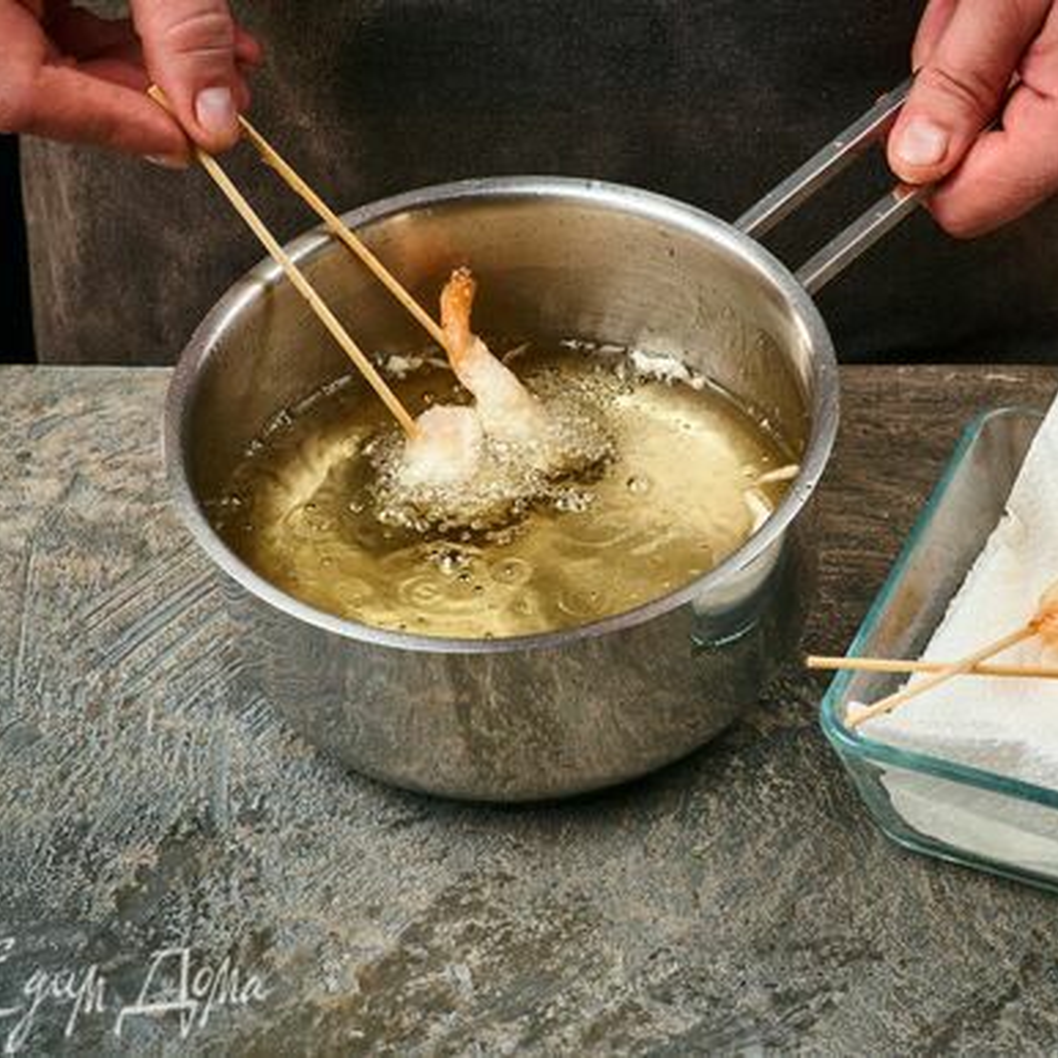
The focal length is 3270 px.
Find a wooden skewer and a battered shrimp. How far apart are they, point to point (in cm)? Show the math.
Wooden skewer: at (300, 280), depth ~ 91.0 cm
Battered shrimp: at (483, 439), depth ~ 92.6 cm
Difference across the image ~ 6.6 cm
Depth difference = 92.6 - 91.0 = 1.6 cm
Total distance = sqrt(difference across the image**2 + depth difference**2) = sqrt(6.6**2 + 1.6**2) = 6.8 cm
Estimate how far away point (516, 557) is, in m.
0.895
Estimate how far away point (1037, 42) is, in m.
0.945
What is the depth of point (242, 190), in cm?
106.5
